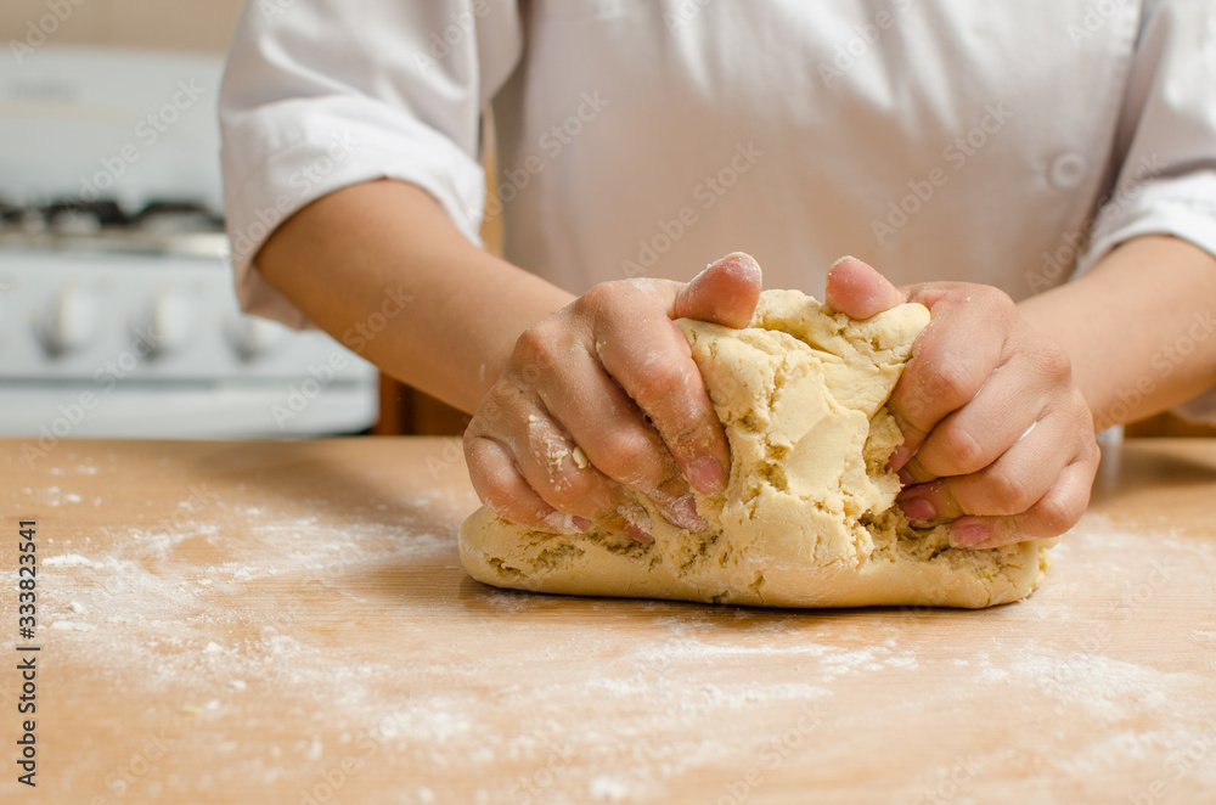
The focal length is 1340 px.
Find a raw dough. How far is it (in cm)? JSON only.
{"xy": [781, 485], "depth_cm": 53.9}
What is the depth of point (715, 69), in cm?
76.2
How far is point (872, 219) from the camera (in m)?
0.798
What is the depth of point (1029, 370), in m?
0.547
